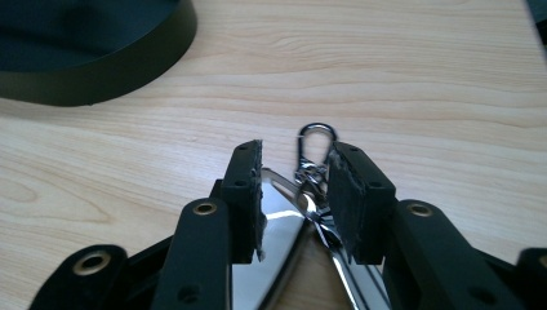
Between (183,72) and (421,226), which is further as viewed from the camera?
(183,72)

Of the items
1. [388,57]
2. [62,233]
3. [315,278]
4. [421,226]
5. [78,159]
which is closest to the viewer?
[421,226]

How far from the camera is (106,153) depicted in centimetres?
16.7

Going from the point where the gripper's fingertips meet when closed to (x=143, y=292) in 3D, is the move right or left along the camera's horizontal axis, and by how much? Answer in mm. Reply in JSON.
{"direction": "left", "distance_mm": 36}

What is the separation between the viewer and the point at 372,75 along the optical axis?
183 mm

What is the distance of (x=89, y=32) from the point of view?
23.4cm

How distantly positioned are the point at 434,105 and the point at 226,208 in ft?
0.492

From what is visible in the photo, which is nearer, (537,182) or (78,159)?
(537,182)

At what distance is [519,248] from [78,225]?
8.19 inches

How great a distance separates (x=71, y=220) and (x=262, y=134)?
0.363 ft

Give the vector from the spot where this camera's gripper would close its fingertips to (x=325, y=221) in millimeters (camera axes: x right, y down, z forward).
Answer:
(14, 22, 9)

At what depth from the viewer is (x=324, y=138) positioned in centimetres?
15.9

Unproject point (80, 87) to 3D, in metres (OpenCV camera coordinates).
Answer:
(-0.121, -0.043, 0.176)

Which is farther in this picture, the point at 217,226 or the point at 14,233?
the point at 14,233

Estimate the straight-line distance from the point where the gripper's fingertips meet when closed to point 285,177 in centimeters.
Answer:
3.6

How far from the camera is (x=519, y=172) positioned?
0.139 metres

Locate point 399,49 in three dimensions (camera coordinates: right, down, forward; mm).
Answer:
(88, -73, 195)

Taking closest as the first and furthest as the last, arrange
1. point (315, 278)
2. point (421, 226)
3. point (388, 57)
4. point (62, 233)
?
point (421, 226)
point (315, 278)
point (62, 233)
point (388, 57)

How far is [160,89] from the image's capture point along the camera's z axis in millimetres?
191

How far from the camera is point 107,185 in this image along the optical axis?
15.5cm

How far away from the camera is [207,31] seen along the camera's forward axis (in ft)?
0.732

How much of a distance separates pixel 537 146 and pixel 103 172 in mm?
236

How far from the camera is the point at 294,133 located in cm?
16.2

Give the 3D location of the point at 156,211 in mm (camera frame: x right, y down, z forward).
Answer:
(-60, 29, 144)

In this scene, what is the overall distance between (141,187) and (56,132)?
0.080 meters

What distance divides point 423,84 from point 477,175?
0.214 ft

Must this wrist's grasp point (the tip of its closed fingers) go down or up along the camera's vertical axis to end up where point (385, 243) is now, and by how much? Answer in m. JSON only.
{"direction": "down", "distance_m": 0.017}
